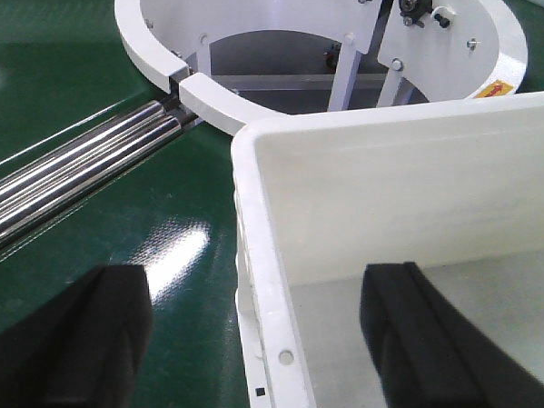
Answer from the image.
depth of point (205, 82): 23.0 in
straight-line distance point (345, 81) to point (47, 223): 30.1 in
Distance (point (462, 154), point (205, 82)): 14.2 in
